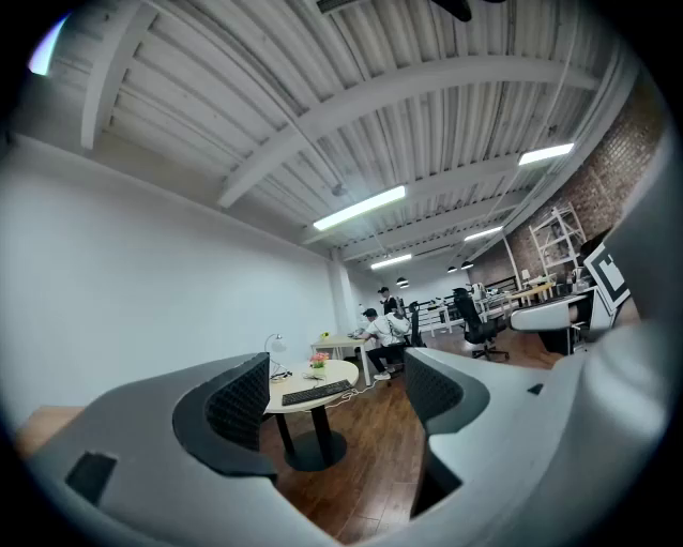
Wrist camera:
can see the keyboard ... Yes.
